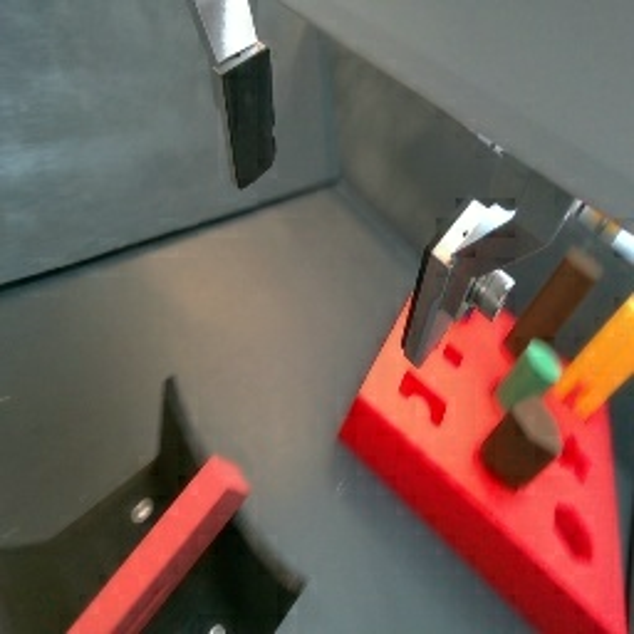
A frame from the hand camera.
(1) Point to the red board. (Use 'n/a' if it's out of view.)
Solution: [471, 471]
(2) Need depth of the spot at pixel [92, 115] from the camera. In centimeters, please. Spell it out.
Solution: Thirty-six centimetres
